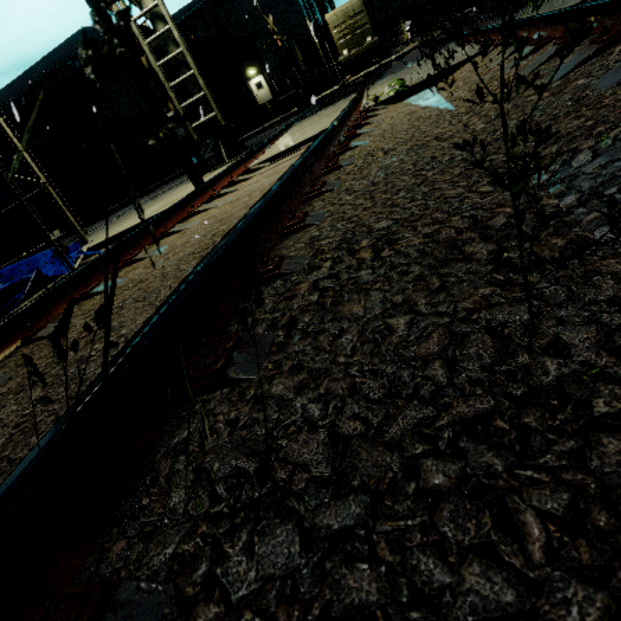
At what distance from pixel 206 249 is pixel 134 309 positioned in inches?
29.8

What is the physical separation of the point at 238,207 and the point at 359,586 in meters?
3.97

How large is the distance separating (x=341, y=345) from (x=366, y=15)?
33.7 meters

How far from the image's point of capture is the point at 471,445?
30.7 inches

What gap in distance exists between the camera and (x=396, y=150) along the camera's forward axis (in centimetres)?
319

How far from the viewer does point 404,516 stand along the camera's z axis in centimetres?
70

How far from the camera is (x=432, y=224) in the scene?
1714 millimetres

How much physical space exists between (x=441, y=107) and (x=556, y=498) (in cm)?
466

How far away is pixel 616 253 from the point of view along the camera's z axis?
3.88ft

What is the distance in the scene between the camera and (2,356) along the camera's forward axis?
9.44 ft

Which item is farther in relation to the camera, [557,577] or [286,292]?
[286,292]

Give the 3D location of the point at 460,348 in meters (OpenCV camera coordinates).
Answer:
(0.34, 0.08, 1.02)

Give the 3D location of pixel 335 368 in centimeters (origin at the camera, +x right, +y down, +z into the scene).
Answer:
(6, 14, 109)

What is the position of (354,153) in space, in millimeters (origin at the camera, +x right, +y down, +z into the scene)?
(363, -1287, 3638)

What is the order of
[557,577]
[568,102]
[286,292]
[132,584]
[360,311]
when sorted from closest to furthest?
[557,577] → [132,584] → [360,311] → [286,292] → [568,102]

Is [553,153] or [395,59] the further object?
[395,59]

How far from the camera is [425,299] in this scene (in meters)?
1.25

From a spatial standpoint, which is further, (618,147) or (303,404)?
(618,147)

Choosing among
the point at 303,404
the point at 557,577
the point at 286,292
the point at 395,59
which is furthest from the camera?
the point at 395,59

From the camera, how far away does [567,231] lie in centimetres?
134

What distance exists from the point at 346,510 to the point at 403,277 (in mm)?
829

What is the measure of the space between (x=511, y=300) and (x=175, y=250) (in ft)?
10.2

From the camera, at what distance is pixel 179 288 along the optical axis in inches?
58.3
